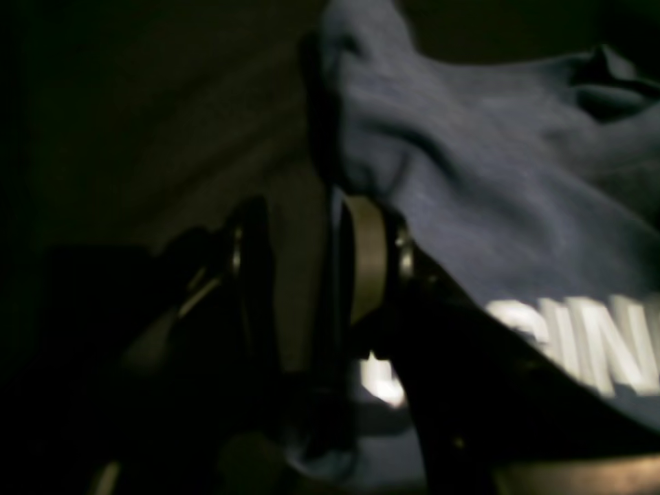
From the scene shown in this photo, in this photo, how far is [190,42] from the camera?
208 mm

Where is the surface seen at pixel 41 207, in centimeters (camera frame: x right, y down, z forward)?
(-14.4, -2.0, 17.9)

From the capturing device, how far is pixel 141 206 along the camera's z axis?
0.608ft

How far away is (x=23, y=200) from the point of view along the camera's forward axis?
0.588 feet

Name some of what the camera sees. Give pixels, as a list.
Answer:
- t-shirt [506, 199]

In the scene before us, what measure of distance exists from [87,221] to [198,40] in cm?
11.7

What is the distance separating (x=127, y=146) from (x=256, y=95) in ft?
0.244

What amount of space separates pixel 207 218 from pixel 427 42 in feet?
0.549

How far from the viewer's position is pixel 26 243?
0.175 m

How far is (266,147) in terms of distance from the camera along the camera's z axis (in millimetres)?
202

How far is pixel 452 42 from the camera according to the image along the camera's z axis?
230mm

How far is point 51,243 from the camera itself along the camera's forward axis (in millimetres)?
176

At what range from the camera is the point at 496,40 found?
9.23 inches

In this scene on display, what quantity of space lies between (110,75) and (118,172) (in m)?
0.057

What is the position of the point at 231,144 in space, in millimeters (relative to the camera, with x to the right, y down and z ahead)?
(-53, -55, 199)
